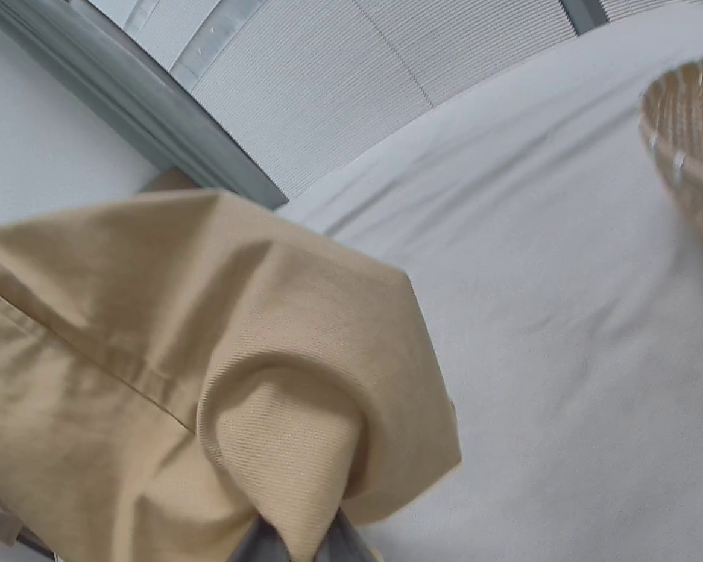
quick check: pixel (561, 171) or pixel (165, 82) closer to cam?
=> pixel (561, 171)
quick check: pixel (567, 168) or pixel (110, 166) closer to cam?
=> pixel (567, 168)
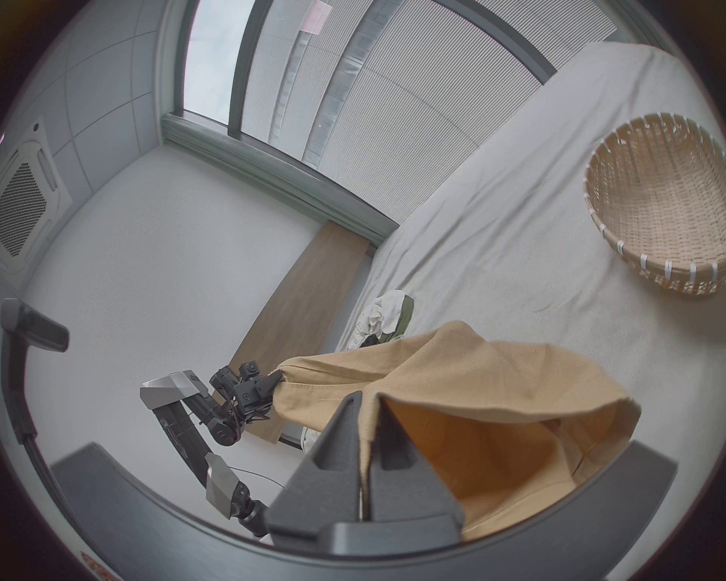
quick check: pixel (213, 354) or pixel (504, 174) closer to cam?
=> pixel (504, 174)
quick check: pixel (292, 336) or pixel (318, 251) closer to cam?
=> pixel (292, 336)
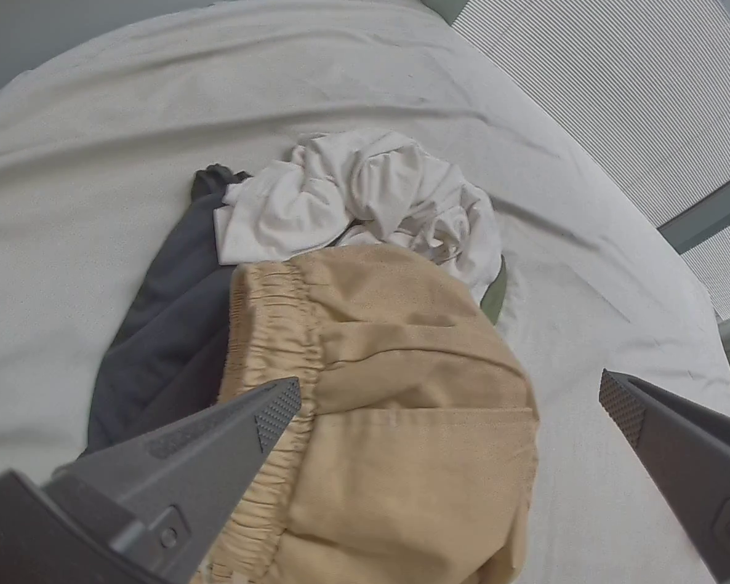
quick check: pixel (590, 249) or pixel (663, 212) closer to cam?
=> pixel (590, 249)
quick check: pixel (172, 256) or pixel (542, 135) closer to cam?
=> pixel (172, 256)
